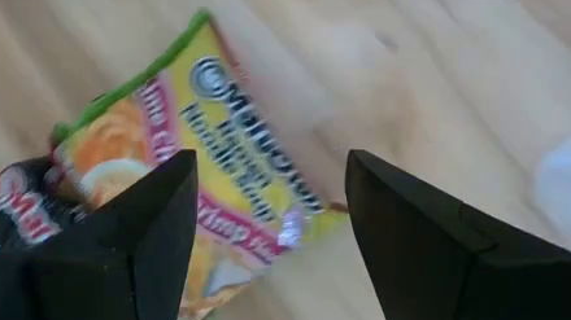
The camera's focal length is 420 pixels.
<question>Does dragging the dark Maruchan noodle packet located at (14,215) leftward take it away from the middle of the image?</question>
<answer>yes</answer>
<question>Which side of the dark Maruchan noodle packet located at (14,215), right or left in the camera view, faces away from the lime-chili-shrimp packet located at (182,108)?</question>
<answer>left</answer>
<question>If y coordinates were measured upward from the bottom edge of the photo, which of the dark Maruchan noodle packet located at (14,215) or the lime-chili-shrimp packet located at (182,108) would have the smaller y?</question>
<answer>the dark Maruchan noodle packet</answer>
